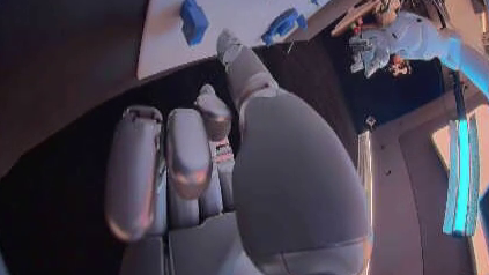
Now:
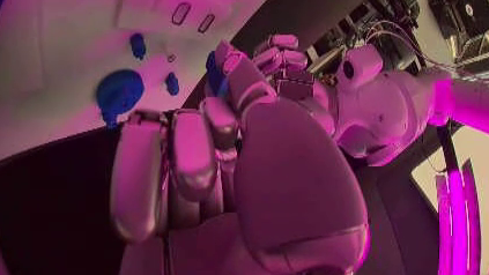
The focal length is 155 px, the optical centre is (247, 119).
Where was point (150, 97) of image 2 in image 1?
hidden
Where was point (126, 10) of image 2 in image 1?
out of view
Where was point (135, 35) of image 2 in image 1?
out of view
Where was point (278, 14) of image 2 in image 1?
out of view
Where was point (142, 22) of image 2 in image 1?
out of view
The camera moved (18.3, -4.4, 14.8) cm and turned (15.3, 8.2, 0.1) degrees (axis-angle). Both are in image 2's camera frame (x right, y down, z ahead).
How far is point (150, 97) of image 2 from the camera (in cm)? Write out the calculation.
Same point in image 1: hidden, so can't triangulate
Estimated depth ≈ 21.7 cm
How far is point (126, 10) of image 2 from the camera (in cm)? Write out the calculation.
Same point in image 1: out of view, so can't triangulate
Estimated depth ≈ 8.8 cm
